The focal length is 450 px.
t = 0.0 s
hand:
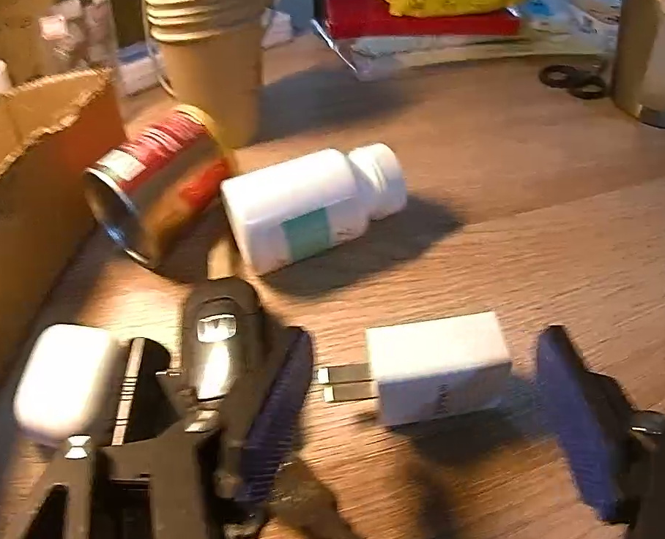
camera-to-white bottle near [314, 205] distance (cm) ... 18
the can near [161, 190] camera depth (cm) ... 19
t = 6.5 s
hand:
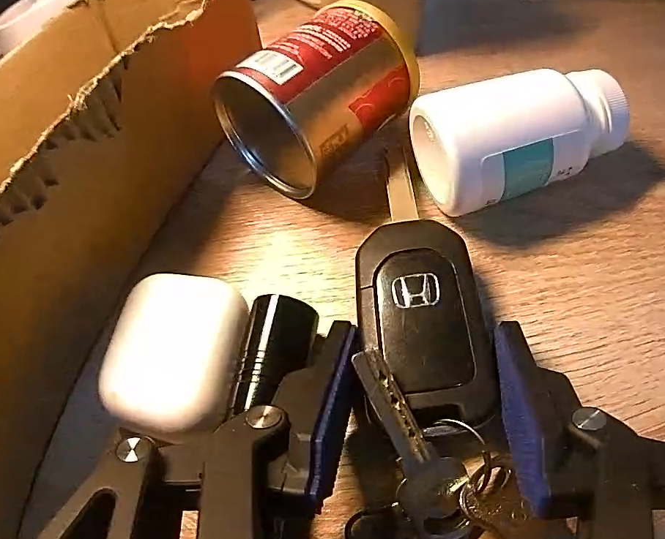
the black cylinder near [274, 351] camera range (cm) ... 12
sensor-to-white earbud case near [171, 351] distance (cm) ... 12
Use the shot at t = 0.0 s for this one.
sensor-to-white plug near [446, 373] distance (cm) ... 12
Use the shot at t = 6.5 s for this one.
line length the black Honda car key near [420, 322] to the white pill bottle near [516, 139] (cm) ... 6
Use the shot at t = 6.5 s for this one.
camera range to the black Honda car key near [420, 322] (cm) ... 12
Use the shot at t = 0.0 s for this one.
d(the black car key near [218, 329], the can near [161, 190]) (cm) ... 7
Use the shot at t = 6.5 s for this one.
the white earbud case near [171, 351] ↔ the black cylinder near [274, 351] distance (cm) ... 3
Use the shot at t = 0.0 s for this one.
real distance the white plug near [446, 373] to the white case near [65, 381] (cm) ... 14
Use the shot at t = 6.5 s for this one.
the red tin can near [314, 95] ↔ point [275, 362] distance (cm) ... 8
